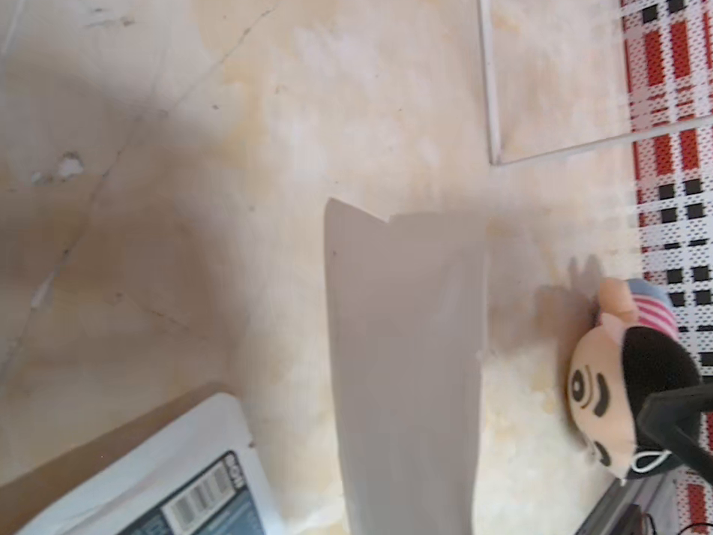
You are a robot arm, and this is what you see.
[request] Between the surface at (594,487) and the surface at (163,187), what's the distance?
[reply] 41 centimetres
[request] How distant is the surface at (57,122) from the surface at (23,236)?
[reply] 3 centimetres
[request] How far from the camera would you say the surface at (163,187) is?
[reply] 18 centimetres
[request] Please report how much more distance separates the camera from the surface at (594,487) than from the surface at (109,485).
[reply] 26 centimetres
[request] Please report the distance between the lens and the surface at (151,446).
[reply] 16 centimetres
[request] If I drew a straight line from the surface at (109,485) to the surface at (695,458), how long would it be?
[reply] 23 centimetres
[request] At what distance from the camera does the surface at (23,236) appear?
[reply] 15 centimetres
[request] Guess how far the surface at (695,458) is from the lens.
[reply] 20 centimetres
